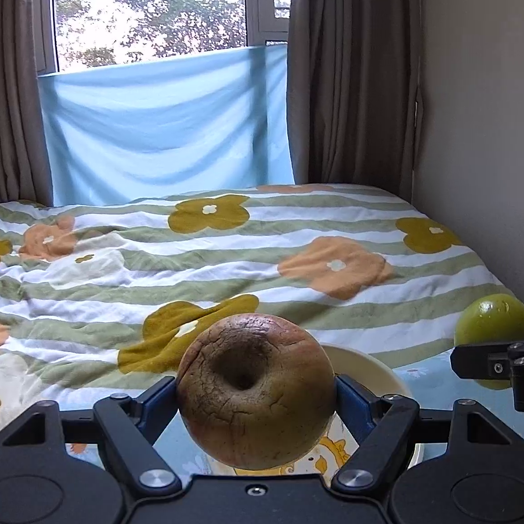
Question: How far should the jaws open to grab the brown apple?
A) 0.039 m B) 0.100 m C) 0.063 m D) 0.160 m
Answer: C)

Question: Which is farther out, the flowered quilt seen at x=25, y=303 or the brown apple?
A) the brown apple B) the flowered quilt
Answer: B)

Question: I need the actual distance from the flowered quilt seen at x=25, y=303 to the brown apple seen at x=255, y=380, not the on-screen one.
A) 3.465 m B) 1.772 m C) 6.775 m D) 0.906 m
Answer: D)

